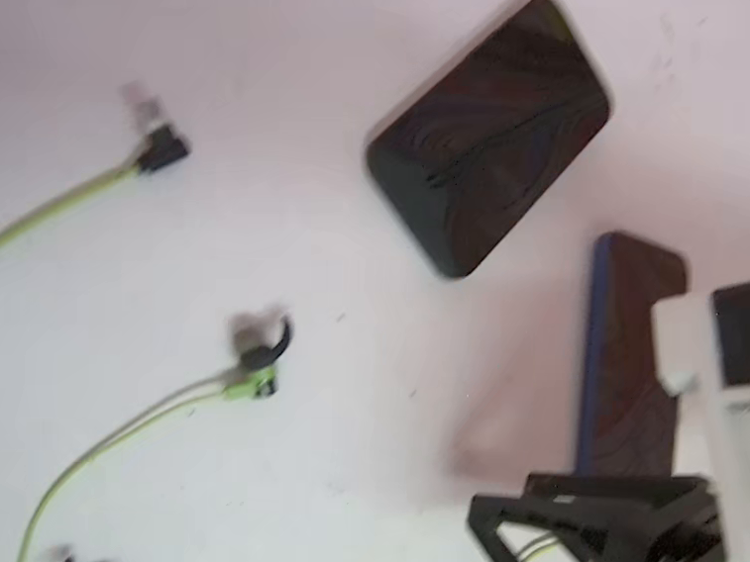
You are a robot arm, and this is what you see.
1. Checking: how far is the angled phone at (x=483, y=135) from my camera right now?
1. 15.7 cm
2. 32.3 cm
2
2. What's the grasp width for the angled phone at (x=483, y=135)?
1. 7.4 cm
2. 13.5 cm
1
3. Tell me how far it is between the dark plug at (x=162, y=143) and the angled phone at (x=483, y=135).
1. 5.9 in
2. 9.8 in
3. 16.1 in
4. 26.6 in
1
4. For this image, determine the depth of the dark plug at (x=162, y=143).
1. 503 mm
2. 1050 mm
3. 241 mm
3
